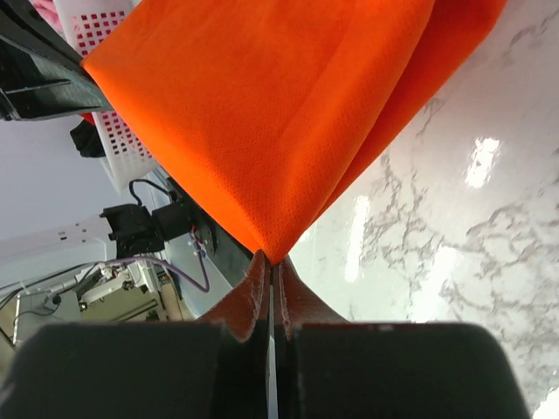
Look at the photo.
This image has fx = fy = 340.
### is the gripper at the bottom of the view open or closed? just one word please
closed

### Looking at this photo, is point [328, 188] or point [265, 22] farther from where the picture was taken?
point [265, 22]

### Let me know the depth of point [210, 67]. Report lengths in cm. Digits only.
17.2

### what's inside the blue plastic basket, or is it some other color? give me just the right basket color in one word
white

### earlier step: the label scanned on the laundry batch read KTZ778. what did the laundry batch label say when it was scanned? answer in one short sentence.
the laundry batch label read KTZ778.

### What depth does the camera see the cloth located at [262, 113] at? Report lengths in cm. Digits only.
14.6

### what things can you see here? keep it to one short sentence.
there's an orange cloth, a marbled tabletop, a white plastic basket, some cables and robot parts.

